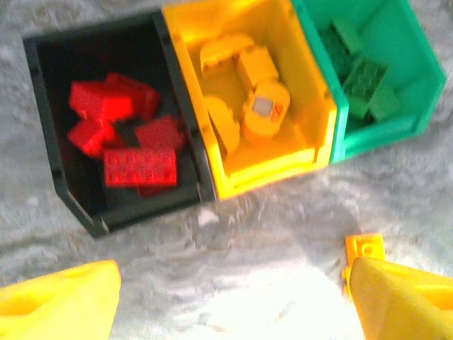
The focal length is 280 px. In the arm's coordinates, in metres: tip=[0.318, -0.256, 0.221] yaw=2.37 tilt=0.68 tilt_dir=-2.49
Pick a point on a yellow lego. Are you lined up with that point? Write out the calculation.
Yellow lego: pixel (227, 127)
Going straight down, the gripper lands at: (211, 247)
Offset right in the picture ≈ 0.014 m
Offset up in the picture ≈ 0.118 m
Picture right, in the arm's axes = (cos(yaw), sin(yaw)) = (cos(2.37), sin(2.37)) = (-0.717, 0.697)
Picture up, in the arm's axes = (-sin(yaw), cos(yaw)) = (-0.697, -0.717)
Move = offset right * picture right + offset up * picture up = 0.014 * (-0.717, 0.697) + 0.118 * (-0.697, -0.717) = (-0.092, -0.075) m
New position = tip + move = (0.318, -0.256) + (-0.092, -0.075) = (0.226, -0.331) m
Distance to move = sqrt((-0.092)^2 + (-0.075)^2) = 0.119 m
Lined up (within 0.02 m)? 0.119 >= 0.02, so no
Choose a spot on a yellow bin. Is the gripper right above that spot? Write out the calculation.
Yellow bin: pixel (279, 159)
Going straight down, the gripper lands at: (211, 247)
Offset right in the picture ≈ 0.063 m
Offset up in the picture ≈ 0.083 m
Picture right, in the arm's axes = (cos(yaw), sin(yaw)) = (cos(2.37), sin(2.37)) = (-0.717, 0.697)
Picture up, in the arm's axes = (-sin(yaw), cos(yaw)) = (-0.697, -0.717)
Move = offset right * picture right + offset up * picture up = 0.063 * (-0.717, 0.697) + 0.083 * (-0.697, -0.717) = (-0.103, -0.016) m
New position = tip + move = (0.318, -0.256) + (-0.103, -0.016) = (0.215, -0.272) m
Distance to move = sqrt((-0.103)^2 + (-0.016)^2) = 0.104 m
Lined up (within 0.02 m)? 0.104 >= 0.02, so no
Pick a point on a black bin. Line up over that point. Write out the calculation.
Black bin: pixel (132, 46)
Going straight down, the gripper lands at: (211, 247)
Offset right in the picture ≈ -0.081 m
Offset up in the picture ≈ 0.194 m
Picture right, in the arm's axes = (cos(yaw), sin(yaw)) = (cos(2.37), sin(2.37)) = (-0.717, 0.697)
Picture up, in the arm's axes = (-sin(yaw), cos(yaw)) = (-0.697, -0.717)
Move = offset right * picture right + offset up * picture up = -0.081 * (-0.717, 0.697) + 0.194 * (-0.697, -0.717) = (-0.077, -0.196) m
New position = tip + move = (0.318, -0.256) + (-0.077, -0.196) = (0.241, -0.452) m
Distance to move = sqrt((-0.077)^2 + (-0.196)^2) = 0.211 m
Lined up before moving (within 0.02 m)? 0.211 >= 0.02, so no
